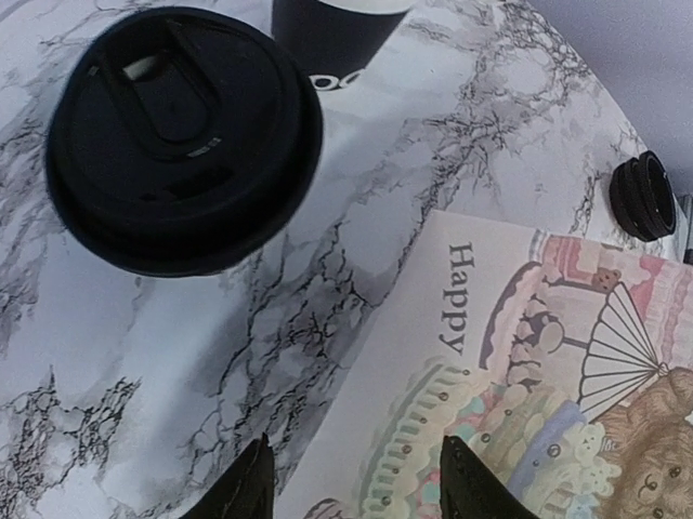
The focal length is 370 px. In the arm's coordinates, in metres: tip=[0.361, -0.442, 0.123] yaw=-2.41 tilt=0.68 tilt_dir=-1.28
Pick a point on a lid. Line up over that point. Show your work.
Lid: pixel (186, 134)
Where the gripper would land: (294, 394)
Offset right in the image ≈ -0.048 m
Offset up in the image ≈ 0.086 m
Image right, in the arm's axes = (cos(yaw), sin(yaw)) = (cos(-2.41), sin(-2.41)) = (-0.744, -0.668)
Image up, in the arm's axes = (-sin(yaw), cos(yaw)) = (0.668, -0.744)
Move = offset right × image right + offset up × image up = -0.048 × (-0.744, -0.668) + 0.086 × (0.668, -0.744) = (0.093, -0.032) m
New position = tip + move = (0.361, -0.442) + (0.093, -0.032) = (0.454, -0.474) m
Length of the move = √(0.093² + (-0.032)²) = 0.098 m
Lined up already (within 0.02 m)? 0.098 ≥ 0.02, so no
